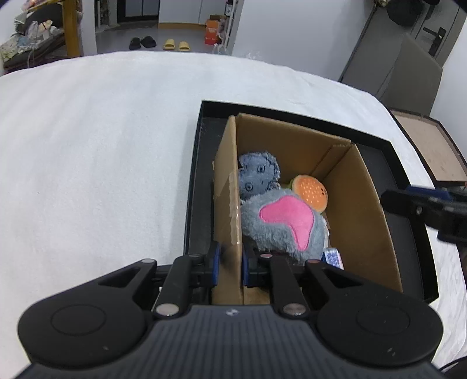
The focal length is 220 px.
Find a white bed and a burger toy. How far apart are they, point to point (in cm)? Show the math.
White bed: at (102, 163), depth: about 26.3 cm
Burger toy: at (311, 192), depth: about 24.2 cm
Difference across the image: about 27.5 cm
Depth difference = 26.3 - 24.2 = 2.1 cm
Total distance = sqrt(difference across the image^2 + depth difference^2) = sqrt(27.5^2 + 2.1^2) = 27.6 cm
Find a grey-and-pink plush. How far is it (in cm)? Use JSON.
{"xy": [285, 226], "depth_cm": 16.6}
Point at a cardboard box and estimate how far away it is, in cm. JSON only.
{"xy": [359, 204], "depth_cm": 20.9}
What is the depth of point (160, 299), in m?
0.064
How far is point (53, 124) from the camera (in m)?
0.287
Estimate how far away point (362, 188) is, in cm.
20.7
